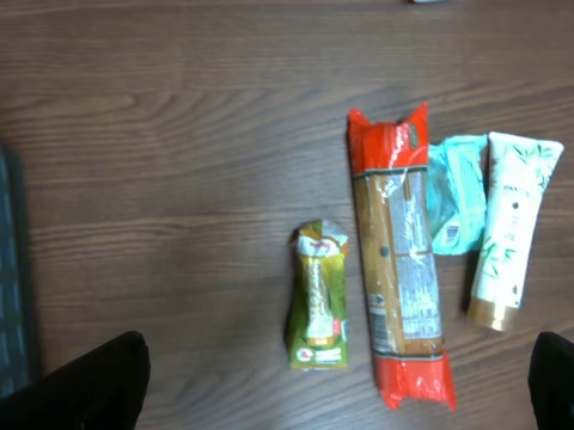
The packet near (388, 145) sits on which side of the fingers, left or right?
right
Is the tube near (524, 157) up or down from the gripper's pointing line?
down
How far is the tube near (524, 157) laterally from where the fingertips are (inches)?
8.1 inches to the right
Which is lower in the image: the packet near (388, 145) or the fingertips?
the fingertips
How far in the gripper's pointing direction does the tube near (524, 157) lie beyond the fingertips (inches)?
13.0 inches
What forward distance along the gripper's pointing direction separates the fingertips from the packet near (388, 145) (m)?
0.290 metres
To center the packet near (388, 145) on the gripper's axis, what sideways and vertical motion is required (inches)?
2.1 inches to the right and 1.2 inches down
